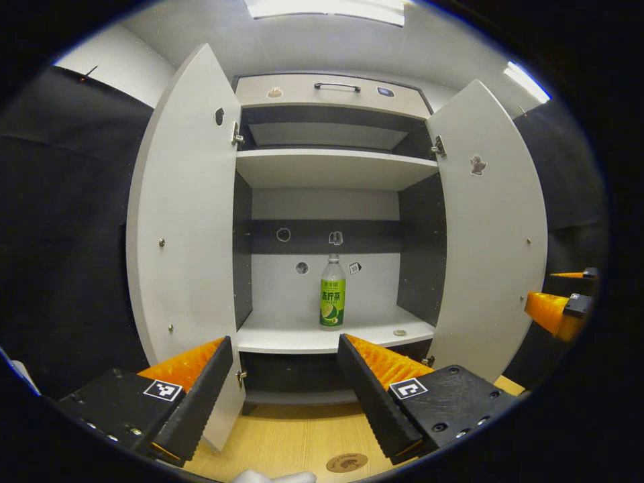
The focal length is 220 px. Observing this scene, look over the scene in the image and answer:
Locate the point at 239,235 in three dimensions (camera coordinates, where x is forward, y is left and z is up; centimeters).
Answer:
(50.5, 20.2, 1.7)

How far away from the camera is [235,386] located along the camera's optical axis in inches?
14.00

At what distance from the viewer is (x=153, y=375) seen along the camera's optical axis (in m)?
0.066

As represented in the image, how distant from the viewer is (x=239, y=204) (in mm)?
507

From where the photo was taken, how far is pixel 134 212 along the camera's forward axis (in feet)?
0.397

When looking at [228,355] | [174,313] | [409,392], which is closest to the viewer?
[409,392]

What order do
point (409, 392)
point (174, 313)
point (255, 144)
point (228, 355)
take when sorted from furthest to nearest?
point (255, 144)
point (174, 313)
point (228, 355)
point (409, 392)

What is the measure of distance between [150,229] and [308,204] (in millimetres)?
577

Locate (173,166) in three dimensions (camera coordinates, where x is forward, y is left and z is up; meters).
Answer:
(0.168, 0.145, 0.088)

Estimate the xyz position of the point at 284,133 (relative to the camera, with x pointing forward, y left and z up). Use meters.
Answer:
(0.562, 0.100, 0.365)

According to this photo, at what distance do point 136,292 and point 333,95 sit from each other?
0.564 meters

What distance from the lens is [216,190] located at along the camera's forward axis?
299 millimetres

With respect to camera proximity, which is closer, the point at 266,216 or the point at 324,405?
the point at 324,405

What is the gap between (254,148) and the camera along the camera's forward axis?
1.960ft

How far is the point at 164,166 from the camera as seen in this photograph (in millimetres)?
153

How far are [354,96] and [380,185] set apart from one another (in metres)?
0.326

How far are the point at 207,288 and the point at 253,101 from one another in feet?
1.531

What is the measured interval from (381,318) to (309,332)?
0.231 m

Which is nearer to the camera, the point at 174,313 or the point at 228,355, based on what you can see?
the point at 228,355

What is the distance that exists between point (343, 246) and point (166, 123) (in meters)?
0.635

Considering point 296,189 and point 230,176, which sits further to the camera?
point 296,189

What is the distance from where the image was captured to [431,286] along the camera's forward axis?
516 mm

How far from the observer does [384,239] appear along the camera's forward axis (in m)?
0.733
